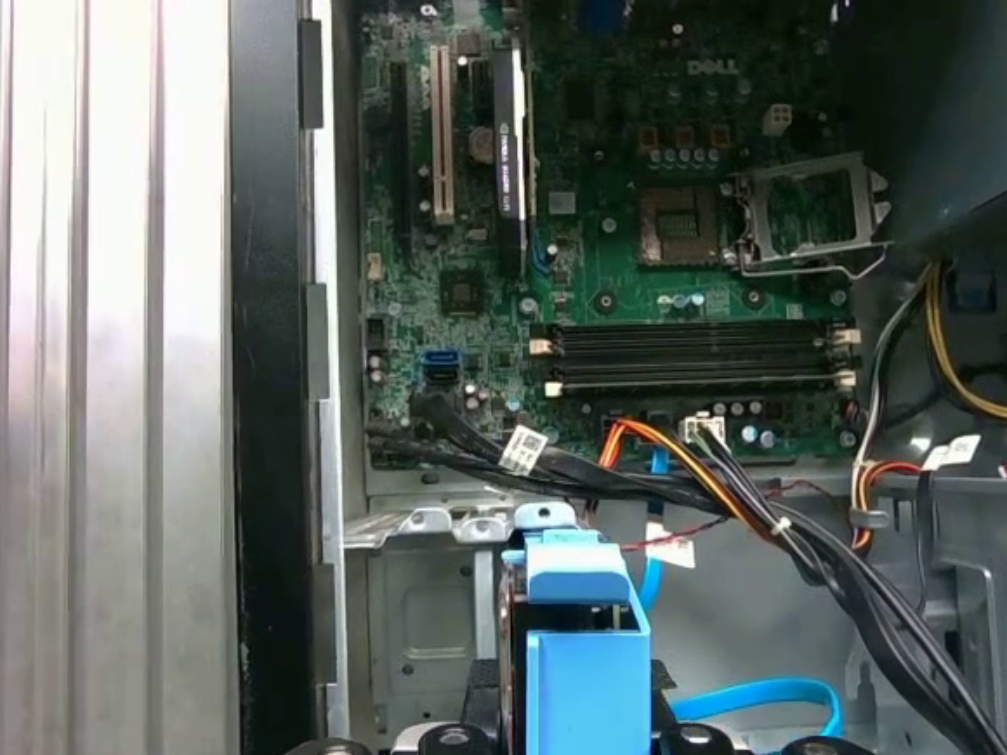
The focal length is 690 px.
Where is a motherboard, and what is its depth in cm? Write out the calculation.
Position in the image: (624, 209)
Opposite edges: (365, 231), (872, 231)
Apparent size = 872 - 365 = 507 px
Actual size ≈ 24.8 cm
Depth = focal length * actual size / apparent size = 690 * 24.8 / 507 = 33.8 cm
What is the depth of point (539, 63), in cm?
35.6
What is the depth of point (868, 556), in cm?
32.1
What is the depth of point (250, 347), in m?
0.184
